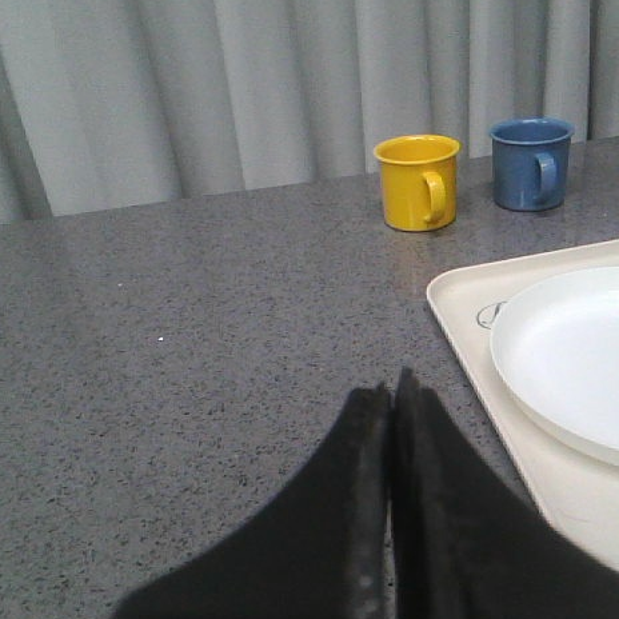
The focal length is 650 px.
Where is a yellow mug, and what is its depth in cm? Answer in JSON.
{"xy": [416, 163], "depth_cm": 55.9}
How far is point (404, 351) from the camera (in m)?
0.431
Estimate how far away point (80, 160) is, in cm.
67.1
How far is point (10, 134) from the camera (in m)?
0.663
